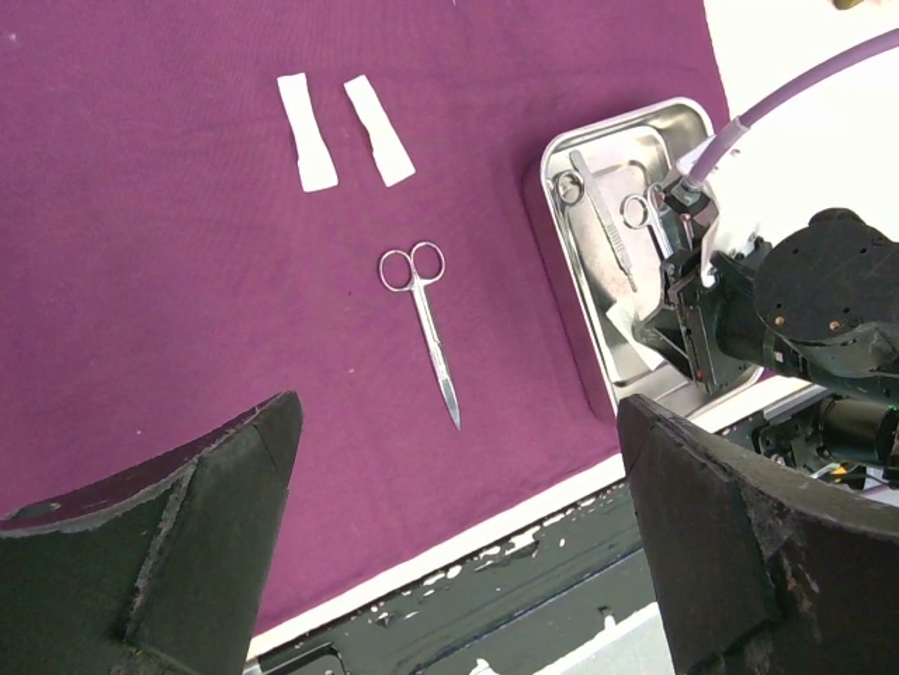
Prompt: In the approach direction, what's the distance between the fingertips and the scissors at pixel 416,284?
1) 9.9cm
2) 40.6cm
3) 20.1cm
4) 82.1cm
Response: 3)

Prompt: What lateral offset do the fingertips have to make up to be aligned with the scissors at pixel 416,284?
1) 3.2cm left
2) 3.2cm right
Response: 1)

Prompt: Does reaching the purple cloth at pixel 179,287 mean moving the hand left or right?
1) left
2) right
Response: 1)

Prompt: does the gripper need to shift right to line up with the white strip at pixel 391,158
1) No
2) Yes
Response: 1)

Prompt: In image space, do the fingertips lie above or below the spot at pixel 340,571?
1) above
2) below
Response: 1)

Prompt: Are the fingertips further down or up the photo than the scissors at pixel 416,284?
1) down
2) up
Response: 1)

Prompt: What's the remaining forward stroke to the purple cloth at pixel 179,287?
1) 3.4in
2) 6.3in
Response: 2)

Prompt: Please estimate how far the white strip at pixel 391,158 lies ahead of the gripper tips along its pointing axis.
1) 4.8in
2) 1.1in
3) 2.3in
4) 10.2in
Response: 4)

